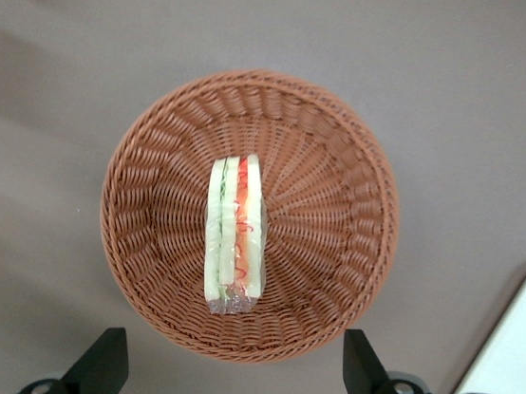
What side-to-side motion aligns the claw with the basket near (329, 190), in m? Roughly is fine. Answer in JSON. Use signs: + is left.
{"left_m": -0.08}

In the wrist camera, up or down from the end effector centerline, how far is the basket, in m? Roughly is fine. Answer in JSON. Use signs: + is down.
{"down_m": -0.04}

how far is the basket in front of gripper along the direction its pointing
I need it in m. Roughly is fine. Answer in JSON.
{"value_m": 0.24}

